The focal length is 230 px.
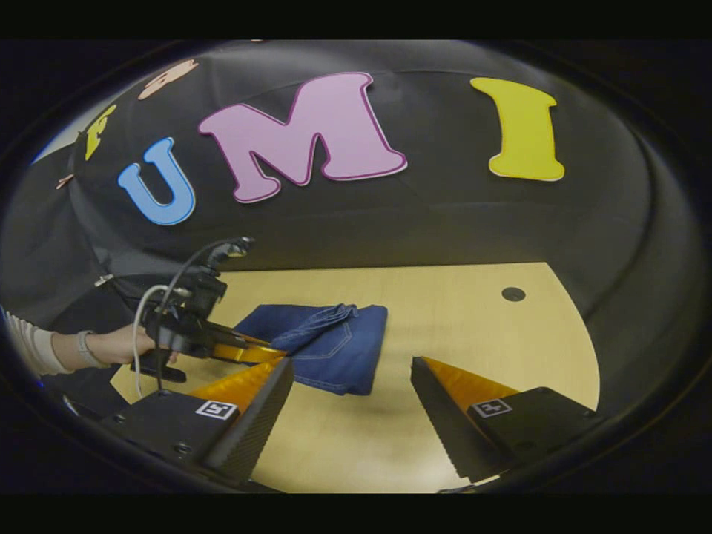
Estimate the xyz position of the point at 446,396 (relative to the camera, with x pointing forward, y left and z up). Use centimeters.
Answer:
(8.6, -4.7, -7.0)

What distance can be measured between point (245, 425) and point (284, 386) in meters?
0.063

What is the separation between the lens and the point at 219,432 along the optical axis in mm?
43

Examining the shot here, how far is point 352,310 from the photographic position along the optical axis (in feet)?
1.285

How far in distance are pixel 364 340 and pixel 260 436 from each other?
0.293 meters

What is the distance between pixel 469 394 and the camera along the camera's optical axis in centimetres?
8.1

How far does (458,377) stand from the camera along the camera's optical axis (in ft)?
0.339

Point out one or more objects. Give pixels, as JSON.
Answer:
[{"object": "jeans", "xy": [341, 356]}, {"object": "wristband", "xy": [84, 349]}, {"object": "pale sleeve", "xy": [33, 348]}]

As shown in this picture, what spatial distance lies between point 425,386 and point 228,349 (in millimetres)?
257

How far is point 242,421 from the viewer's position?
0.189ft

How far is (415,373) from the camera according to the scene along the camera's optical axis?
0.445 feet

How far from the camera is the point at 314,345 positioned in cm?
36.0

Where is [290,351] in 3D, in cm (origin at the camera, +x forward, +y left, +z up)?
(34.6, 11.0, -16.1)

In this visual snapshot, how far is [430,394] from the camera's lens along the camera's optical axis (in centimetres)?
10.4

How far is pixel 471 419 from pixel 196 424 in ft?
0.350
